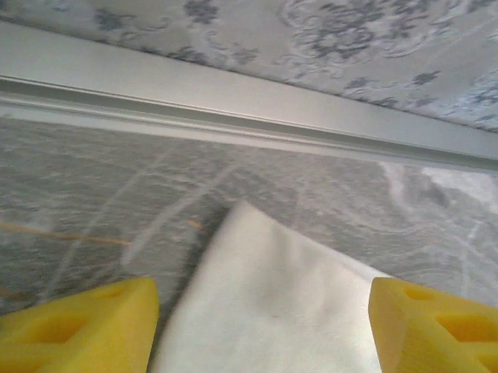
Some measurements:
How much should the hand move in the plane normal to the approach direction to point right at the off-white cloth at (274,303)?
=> 0.4 cm right and 2.1 cm down
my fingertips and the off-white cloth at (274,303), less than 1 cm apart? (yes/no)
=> no
